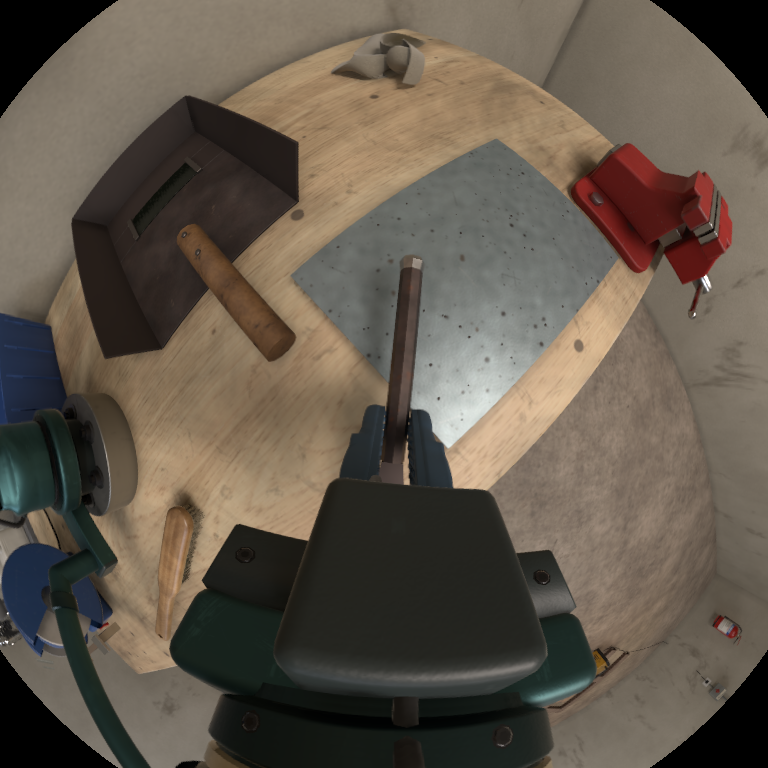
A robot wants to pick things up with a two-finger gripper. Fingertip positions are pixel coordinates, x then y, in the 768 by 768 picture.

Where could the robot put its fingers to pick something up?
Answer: [[156, 559], [203, 596]]

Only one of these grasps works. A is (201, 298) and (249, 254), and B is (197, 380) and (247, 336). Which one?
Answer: A

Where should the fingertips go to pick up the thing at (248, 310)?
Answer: [[214, 305], [251, 265]]

